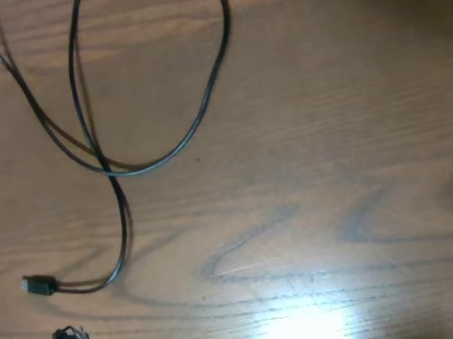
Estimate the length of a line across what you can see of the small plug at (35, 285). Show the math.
Actual size ≈ 3.7 cm
Edges: (22, 285), (57, 285)
Apparent size = 57 - 22 = 35 px
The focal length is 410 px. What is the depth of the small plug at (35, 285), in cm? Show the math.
Distance = focal length × actual size / apparent size = 410 × 3.7 / 35 = 43.3 cm
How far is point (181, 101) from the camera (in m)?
0.38
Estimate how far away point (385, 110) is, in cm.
35.3
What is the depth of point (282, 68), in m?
0.36
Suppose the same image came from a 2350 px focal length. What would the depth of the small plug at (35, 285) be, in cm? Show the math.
Distance = focal length × actual size / apparent size = 2350 × 3.7 / 35 = 248.4 cm
